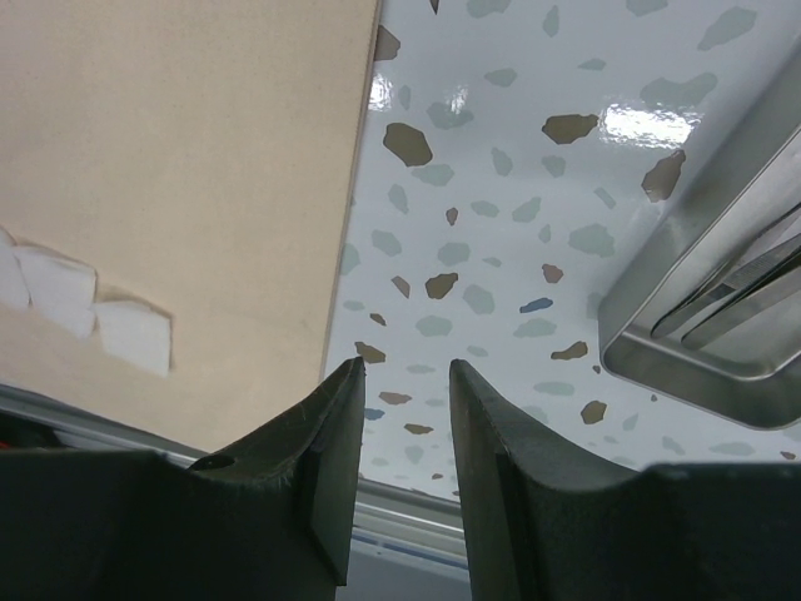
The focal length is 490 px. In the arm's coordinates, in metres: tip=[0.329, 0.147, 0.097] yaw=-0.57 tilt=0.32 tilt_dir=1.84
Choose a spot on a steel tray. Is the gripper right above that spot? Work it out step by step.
Steel tray: at (676, 344)
Where the gripper would land: (455, 229)
Error right in the image ≈ 0.105 m
Error up in the image ≈ -0.045 m
Image right, in the arm's axes = (cos(yaw), sin(yaw)) = (cos(-0.57), sin(-0.57)) = (0.842, -0.540)
Image up, in the arm's axes = (-sin(yaw), cos(yaw)) = (0.540, 0.842)
Move = error right × image right + error up × image up = 0.105 × (0.842, -0.540) + (-0.045) × (0.540, 0.842) = (0.064, -0.095) m
Target = tip + move = (0.329, 0.147) + (0.064, -0.095) = (0.393, 0.052) m
Length of the move = √(0.064² + (-0.095)²) = 0.115 m
Lined up (within 0.02 m)? 0.115 ≥ 0.02, so no
